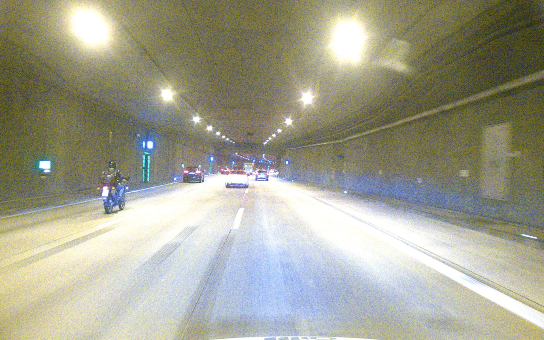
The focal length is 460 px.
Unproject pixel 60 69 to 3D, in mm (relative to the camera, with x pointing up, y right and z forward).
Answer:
(3974, -9182, 19471)

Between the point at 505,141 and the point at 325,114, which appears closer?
the point at 505,141

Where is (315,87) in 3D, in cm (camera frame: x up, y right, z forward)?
(353, 179, 2114)

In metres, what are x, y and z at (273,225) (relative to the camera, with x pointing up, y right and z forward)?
(-1.57, -0.09, 12.83)

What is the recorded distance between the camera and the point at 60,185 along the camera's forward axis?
71.4 ft

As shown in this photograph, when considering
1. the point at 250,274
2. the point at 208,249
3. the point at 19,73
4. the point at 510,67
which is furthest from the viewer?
the point at 19,73

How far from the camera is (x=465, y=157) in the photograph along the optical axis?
15.2 metres

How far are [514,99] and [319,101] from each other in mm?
11991

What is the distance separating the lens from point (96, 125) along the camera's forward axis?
86.2 feet

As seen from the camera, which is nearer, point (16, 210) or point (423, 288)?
point (423, 288)

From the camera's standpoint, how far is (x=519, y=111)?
12164 mm

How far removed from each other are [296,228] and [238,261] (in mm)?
4610

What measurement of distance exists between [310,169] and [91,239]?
1833 inches

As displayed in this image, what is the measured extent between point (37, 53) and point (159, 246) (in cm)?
1205

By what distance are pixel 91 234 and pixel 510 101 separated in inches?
449

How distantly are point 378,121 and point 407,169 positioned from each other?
414 centimetres

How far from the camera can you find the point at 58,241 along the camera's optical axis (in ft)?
31.8

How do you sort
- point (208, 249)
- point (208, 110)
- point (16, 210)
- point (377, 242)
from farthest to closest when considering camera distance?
point (208, 110)
point (16, 210)
point (377, 242)
point (208, 249)

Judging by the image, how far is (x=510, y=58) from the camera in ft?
41.6

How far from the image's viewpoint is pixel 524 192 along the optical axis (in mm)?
11814

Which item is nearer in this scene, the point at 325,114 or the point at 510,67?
the point at 510,67

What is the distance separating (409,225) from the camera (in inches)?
518

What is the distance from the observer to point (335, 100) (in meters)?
23.3
